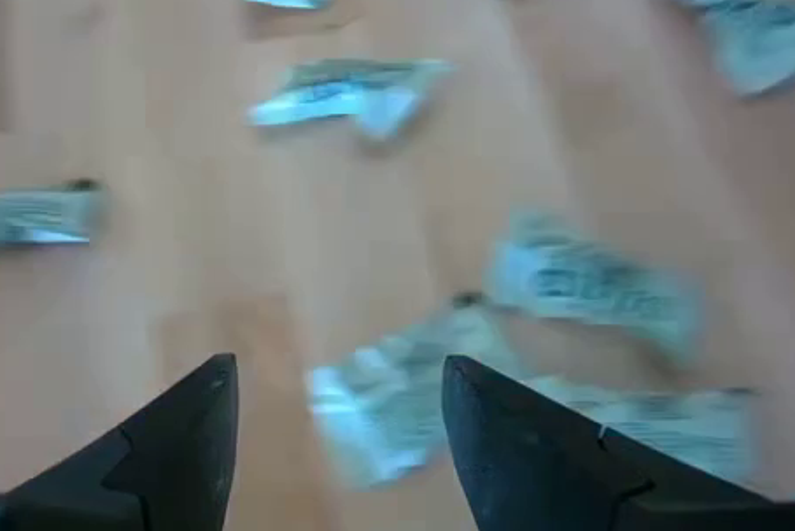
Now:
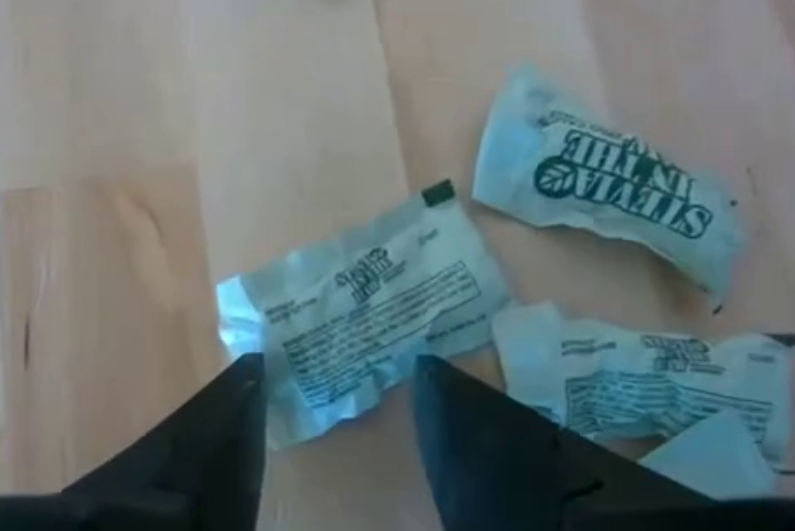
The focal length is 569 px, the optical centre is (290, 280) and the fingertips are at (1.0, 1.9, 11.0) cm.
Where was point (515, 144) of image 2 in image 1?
[517, 263]
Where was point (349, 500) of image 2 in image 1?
[413, 527]
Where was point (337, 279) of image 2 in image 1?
[397, 365]
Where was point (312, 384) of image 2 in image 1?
[383, 440]
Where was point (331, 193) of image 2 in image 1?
[389, 304]
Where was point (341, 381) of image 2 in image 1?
[403, 438]
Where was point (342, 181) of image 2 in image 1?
[396, 295]
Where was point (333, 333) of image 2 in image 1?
[395, 403]
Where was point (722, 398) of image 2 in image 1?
[693, 438]
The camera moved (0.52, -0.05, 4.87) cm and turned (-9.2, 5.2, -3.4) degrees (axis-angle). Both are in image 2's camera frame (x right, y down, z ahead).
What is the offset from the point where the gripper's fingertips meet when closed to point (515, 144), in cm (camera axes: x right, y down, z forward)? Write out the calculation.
Same point in image 1: (517, 263)
Lens distortion: small
With the camera's turn undone = (517, 263) rotated by (9.2, -5.2, 3.4) degrees = (465, 184)
Parallax in x = 465 - 515 = -50 px
Pixels from centre = 465 - 290 = 175 px
Depth = (focal length * move right - pixels from centre * move ahead) / parallax = (569 * 0.52 - 175 * 4.87) / (-50) = (295.88 - 852.25) / (-50) = -556.37 / (-50) = 11.1 cm
Right of the camera = (x - centre x) * depth / focal length = (515 - 290) * 11.1 / 569 = 4.4 cm
Down from the camera = (y - centre y) * depth / focal length = (144 - 280) * 11.1 / 569 = -2.7 cm
Offset = (right, down, depth) - fingertips = (4.4, -2.7, 11.1) - (1.0, 1.9, 11.0) = (3.4, -4.6, 0.1) cm
Is that point where the fingertips would close? no
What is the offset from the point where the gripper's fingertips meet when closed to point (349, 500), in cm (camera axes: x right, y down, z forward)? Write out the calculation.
Same point in image 1: (413, 527)
Lens distortion: small
With the camera's turn undone = (413, 527) rotated by (9.2, -5.2, 3.4) degrees = (343, 427)
Parallax in y = 427 - 500 = -73 px
Pixels from centre = 427 - 280 = 147 px
Depth = (focal length * move down - pixels from centre * move ahead) / parallax = (569 * (-0.05) - 147 * 4.87) / (-73) = (-28.45 - 715.89) / (-73) = -744.34 / (-73) = 10.2 cm
Right of the camera = (x - centre x) * depth / focal length = (349 - 290) * 10.2 / 569 = 1.1 cm
Down from the camera = (y - centre y) * depth / focal length = (500 - 280) * 10.2 / 569 = 3.9 cm
Offset = (right, down, depth) - fingertips = (1.1, 3.9, 10.2) - (1.0, 1.9, 11.0) = (0.1, 2.0, -0.8) cm
Is that point where the fingertips would close? maybe
